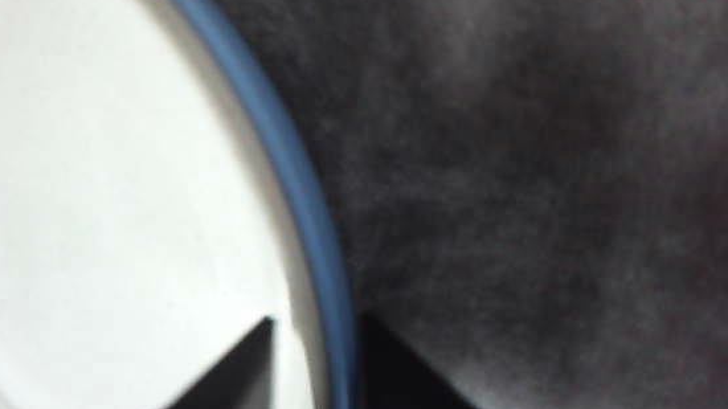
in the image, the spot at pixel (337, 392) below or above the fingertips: below
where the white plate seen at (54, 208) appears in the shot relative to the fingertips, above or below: above
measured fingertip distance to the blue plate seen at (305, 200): 2.9 centimetres
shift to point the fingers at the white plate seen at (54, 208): left by 7.1 centimetres, up by 1.0 centimetres
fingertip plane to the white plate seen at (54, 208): 4.5 centimetres
